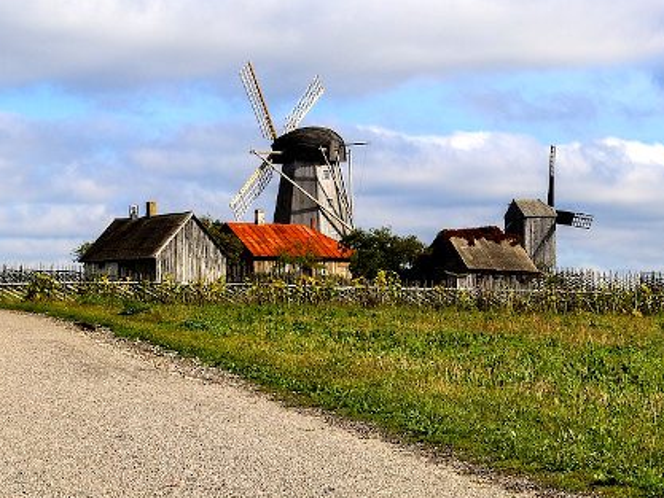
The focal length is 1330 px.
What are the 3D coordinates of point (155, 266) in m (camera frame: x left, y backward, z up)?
(9.75, -73.77, -0.96)

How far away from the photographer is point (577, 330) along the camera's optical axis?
4937cm

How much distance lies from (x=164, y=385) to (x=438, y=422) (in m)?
7.79

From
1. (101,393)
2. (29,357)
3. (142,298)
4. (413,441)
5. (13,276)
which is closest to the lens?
(413,441)

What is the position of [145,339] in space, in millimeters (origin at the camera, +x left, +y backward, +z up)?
(5153, -37031, -2511)

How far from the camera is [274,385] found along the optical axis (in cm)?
2592

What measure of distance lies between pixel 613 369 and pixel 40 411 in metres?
14.3

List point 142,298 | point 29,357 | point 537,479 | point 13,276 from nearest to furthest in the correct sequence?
point 537,479, point 29,357, point 142,298, point 13,276

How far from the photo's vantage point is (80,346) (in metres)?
35.7

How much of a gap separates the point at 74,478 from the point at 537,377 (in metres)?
14.8

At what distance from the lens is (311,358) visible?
30.7 metres

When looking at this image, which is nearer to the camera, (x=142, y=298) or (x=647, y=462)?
(x=647, y=462)

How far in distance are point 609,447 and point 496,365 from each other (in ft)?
43.9

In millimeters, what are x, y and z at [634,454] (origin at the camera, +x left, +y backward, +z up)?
(-3886, -17079, -2638)

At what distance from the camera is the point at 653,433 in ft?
63.2

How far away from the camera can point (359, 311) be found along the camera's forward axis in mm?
60763

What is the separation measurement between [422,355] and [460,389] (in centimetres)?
876

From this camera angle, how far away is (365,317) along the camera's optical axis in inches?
2166

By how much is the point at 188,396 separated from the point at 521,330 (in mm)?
25966

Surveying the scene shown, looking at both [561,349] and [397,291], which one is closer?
[561,349]

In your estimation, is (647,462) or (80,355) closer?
(647,462)

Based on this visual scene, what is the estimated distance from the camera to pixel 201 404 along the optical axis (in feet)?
75.0

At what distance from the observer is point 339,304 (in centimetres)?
6653
